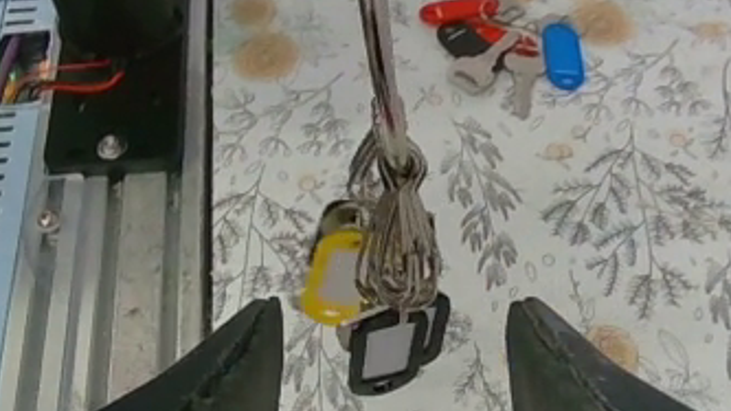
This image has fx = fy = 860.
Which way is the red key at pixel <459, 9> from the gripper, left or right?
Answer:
right
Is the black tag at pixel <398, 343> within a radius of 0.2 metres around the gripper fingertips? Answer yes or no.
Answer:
yes
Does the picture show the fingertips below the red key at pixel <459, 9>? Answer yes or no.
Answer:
yes
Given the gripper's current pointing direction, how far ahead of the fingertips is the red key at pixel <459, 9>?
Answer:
34.0 centimetres
